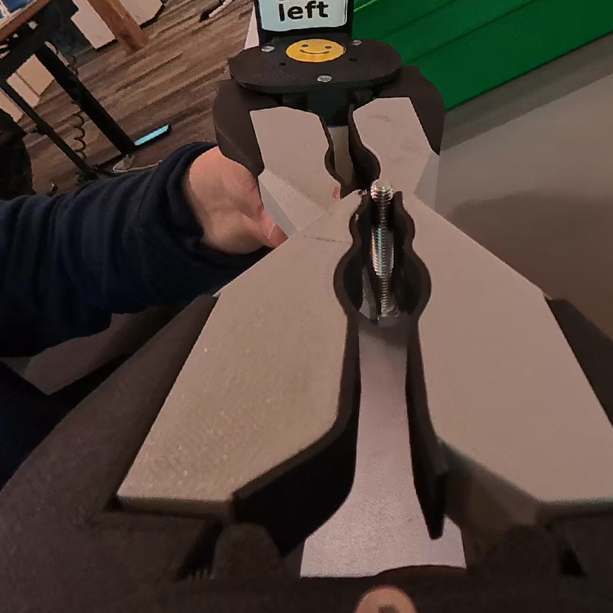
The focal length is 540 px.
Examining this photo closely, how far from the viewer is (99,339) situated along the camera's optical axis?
1.853ft

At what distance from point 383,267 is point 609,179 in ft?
0.663

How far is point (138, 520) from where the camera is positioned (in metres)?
0.069

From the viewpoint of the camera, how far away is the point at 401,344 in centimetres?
27.8

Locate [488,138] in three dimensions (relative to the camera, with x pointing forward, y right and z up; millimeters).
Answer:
(346, 126, 116)

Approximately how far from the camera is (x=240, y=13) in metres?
4.229

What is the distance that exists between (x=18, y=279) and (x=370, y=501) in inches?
13.26

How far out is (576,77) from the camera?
33.8 centimetres

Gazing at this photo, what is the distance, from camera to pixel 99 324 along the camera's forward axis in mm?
486

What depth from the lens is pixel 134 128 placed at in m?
3.533

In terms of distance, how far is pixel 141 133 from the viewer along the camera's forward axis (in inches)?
132.82

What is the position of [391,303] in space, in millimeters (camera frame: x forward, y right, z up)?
(149, 25, 2)

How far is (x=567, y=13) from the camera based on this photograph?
1.097 ft

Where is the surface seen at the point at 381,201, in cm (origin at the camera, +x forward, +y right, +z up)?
(12.9, 1.9, 2.6)
